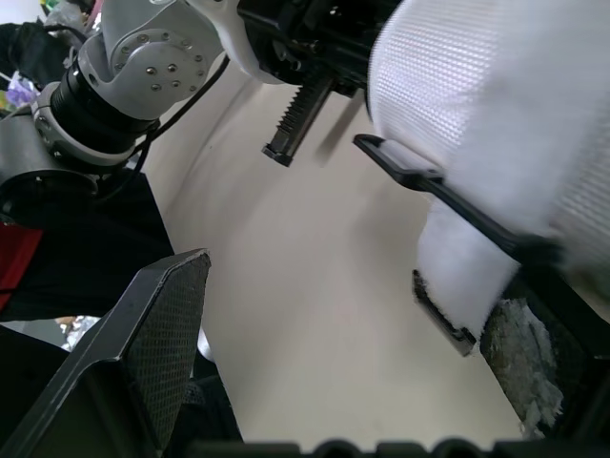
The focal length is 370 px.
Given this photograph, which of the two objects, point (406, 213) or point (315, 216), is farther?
point (315, 216)

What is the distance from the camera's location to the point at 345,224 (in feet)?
0.557

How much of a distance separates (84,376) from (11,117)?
271mm

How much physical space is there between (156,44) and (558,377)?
0.210 m

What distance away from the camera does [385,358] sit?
0.450ft

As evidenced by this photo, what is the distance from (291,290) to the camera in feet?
0.598

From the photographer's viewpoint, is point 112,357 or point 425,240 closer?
point 112,357

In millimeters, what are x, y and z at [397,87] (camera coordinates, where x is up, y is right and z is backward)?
(39, 24, -100)

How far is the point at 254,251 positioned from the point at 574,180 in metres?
0.171

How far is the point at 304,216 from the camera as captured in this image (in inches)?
7.50

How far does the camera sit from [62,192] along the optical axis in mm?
244

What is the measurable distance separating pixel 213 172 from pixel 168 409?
0.222m

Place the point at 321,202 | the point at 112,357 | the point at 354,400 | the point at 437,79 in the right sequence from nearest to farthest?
1. the point at 112,357
2. the point at 437,79
3. the point at 354,400
4. the point at 321,202

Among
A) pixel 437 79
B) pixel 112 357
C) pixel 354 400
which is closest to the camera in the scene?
pixel 112 357

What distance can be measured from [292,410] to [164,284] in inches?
4.41

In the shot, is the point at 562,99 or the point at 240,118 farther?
the point at 240,118

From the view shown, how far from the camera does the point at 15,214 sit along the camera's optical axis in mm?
244

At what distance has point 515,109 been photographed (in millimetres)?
69

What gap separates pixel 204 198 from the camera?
272 millimetres

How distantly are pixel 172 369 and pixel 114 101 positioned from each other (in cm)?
19.3

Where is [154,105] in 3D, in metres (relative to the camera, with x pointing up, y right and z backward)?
(0.076, -0.093, -0.223)

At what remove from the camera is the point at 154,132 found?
0.276 m

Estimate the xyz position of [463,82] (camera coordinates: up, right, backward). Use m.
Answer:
(0.032, 0.033, -0.080)
